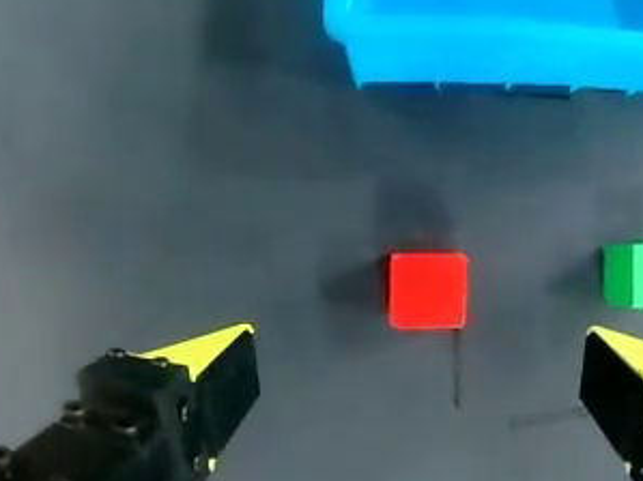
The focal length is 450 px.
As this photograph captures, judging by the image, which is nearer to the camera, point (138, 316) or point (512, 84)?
point (512, 84)

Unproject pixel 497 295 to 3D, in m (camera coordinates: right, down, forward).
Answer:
(0.079, 0.027, 0.194)

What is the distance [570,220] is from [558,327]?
0.052 m

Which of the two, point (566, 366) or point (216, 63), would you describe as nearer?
point (566, 366)

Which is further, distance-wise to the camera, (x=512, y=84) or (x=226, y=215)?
(x=226, y=215)

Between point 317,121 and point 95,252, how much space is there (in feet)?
0.457

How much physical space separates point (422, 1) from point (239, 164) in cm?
12.2

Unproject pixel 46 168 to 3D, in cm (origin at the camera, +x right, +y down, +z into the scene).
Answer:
(-16.7, -3.4, 23.3)

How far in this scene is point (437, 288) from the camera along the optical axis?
0.170 meters

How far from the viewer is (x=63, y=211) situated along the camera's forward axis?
0.230 meters

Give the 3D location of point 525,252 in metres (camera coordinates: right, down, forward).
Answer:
(0.093, 0.007, 0.193)

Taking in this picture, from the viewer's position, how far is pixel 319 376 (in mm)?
207

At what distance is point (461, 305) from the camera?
0.169m

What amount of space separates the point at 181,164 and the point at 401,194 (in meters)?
0.111

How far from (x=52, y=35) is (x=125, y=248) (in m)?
0.153

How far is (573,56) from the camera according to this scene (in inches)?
5.77

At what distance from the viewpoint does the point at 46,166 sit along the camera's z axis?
23.3cm

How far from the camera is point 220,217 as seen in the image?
21.8 cm

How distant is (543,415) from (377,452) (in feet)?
0.268

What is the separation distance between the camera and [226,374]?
97mm

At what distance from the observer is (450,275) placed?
0.169 meters
